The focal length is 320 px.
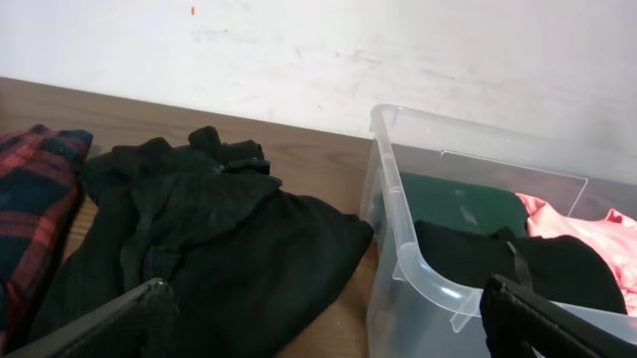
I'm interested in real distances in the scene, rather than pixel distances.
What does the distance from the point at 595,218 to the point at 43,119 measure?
2.603ft

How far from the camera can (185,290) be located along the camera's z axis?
22.6 cm

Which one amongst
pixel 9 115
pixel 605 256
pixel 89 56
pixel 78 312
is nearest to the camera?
pixel 78 312

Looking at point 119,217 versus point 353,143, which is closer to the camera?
point 119,217

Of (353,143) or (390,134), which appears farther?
(353,143)

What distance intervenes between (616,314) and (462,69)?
0.485m

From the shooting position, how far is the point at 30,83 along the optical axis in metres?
0.561

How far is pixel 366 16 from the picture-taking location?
0.515 metres

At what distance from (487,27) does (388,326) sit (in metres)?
0.512

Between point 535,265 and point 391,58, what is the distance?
1.307ft

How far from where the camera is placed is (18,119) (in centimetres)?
45.8

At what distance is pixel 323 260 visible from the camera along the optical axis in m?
0.274

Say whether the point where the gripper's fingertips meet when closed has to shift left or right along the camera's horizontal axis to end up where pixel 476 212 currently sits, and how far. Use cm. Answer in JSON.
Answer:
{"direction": "right", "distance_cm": 16.2}

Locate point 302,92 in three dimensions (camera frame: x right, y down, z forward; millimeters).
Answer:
(-33, -156, 580)

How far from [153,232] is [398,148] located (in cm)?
27.7

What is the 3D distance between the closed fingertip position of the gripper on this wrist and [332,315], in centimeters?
20.4

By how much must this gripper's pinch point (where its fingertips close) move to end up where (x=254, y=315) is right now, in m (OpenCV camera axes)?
(-0.046, 0.063, 0.134)

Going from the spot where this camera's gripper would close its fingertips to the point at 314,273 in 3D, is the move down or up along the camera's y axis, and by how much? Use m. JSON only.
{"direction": "down", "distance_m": 0.043}

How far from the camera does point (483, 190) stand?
1.204ft

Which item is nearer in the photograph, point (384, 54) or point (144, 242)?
point (144, 242)

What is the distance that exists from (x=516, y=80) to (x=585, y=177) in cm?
23.8

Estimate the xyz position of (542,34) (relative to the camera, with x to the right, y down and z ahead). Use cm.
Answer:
(36.7, -24.0, 52.7)

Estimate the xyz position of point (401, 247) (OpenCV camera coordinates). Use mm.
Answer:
(44, 36, 174)

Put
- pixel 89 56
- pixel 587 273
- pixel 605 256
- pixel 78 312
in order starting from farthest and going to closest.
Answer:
pixel 89 56 → pixel 605 256 → pixel 587 273 → pixel 78 312

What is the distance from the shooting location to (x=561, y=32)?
1.723 feet

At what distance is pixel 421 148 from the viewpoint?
39.1 centimetres

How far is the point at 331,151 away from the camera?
21.87 inches
